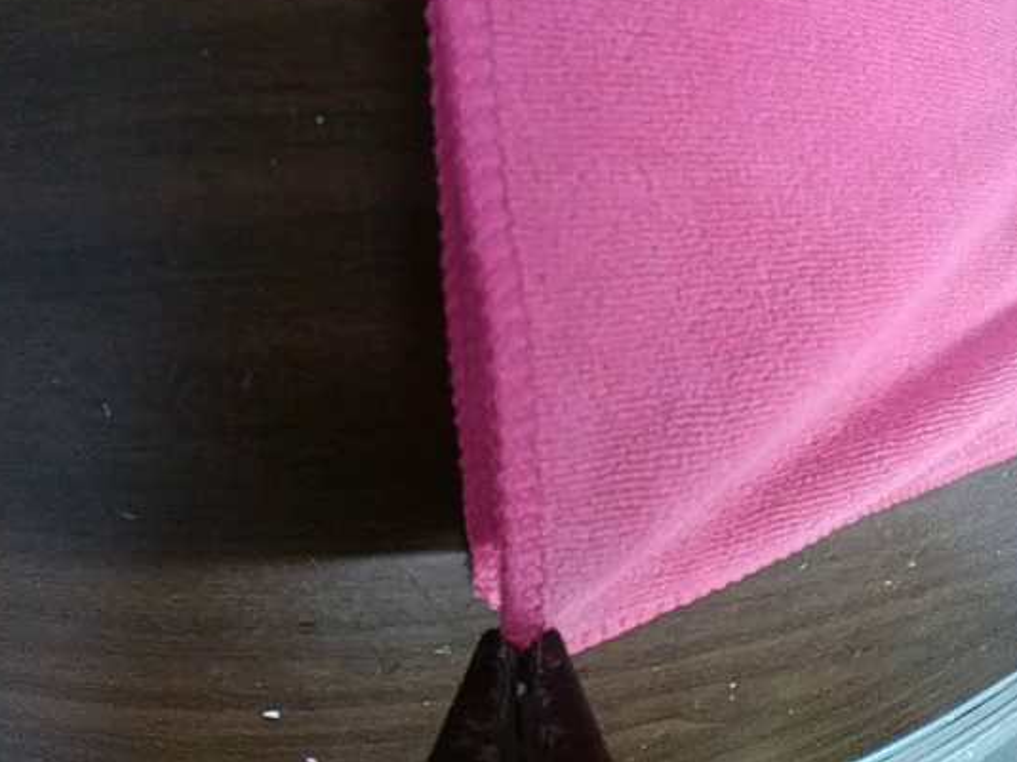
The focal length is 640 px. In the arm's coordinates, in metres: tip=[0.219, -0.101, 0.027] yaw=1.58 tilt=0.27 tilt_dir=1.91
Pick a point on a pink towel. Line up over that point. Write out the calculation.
Pink towel: at (770, 105)
Spot straight below the gripper: (494, 585)
Gap right in the image ~ 0.047 m
Gap up in the image ~ 0.083 m
Image right, in the arm's axes = (cos(yaw), sin(yaw)) = (cos(1.58), sin(1.58)) = (-0.009, 1.000)
Image up, in the arm's axes = (-sin(yaw), cos(yaw)) = (-1.000, -0.009)
Move = gap right * image right + gap up * image up = 0.047 * (-0.009, 1.000) + 0.083 * (-1.000, -0.009) = (-0.083, 0.046) m
New position = tip + move = (0.219, -0.101) + (-0.083, 0.046) = (0.136, -0.055) m
Length of the move = sqrt((-0.083)**2 + 0.046**2) = 0.095 m
Lined up before moving (within 0.02 m)? 0.095 >= 0.02, so no
